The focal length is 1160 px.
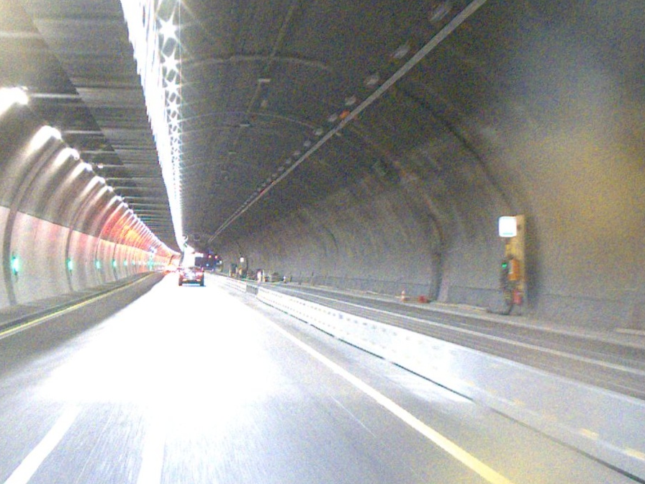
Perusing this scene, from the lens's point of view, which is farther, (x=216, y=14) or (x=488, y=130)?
(x=488, y=130)

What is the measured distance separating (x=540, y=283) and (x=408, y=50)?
872 centimetres

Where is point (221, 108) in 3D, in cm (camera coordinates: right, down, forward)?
(-445, -559, 5097)

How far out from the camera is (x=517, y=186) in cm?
3680

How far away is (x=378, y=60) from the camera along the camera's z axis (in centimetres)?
3576

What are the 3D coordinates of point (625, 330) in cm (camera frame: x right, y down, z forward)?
(713, 202, 2824)

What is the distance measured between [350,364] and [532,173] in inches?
694

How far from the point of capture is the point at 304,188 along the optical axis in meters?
77.3

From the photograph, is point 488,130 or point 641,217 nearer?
point 641,217

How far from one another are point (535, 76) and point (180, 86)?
16.8 meters

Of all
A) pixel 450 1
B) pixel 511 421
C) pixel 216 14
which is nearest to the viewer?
pixel 511 421

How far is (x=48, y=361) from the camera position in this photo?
58.3 ft

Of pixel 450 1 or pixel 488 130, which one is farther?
pixel 488 130

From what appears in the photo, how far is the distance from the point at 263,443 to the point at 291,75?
32.5 m

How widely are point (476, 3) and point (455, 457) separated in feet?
58.9

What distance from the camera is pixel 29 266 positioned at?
42.9m

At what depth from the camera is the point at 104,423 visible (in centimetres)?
1102

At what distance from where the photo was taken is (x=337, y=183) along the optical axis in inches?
2570

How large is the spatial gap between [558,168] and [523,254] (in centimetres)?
481

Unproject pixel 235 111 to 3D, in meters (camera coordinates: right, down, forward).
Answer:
(-3.91, -5.58, 52.40)

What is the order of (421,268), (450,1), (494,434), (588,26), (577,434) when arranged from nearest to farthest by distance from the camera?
(577,434), (494,434), (588,26), (450,1), (421,268)

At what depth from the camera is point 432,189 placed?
4756 centimetres

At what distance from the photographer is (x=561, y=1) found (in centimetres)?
2391
